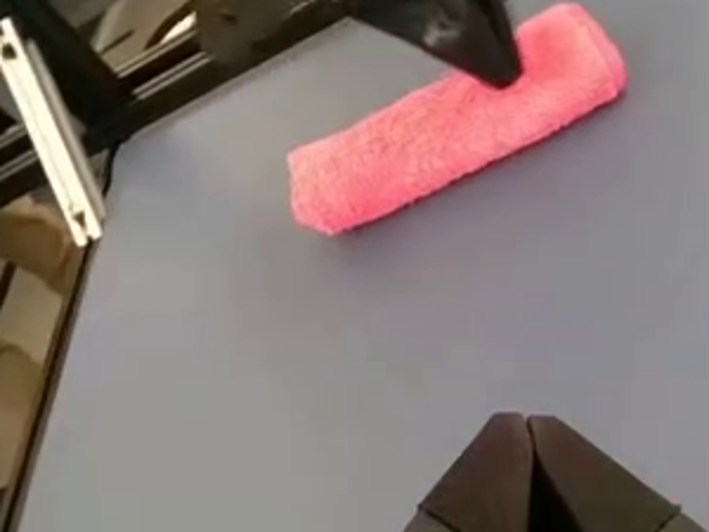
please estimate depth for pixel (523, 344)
28.6 centimeters.

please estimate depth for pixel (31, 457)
41.1 centimeters.

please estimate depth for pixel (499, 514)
7.0 centimeters.

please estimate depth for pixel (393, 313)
33.5 centimeters.

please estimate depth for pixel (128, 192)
55.1 centimeters.

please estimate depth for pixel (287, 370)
34.8 centimeters.

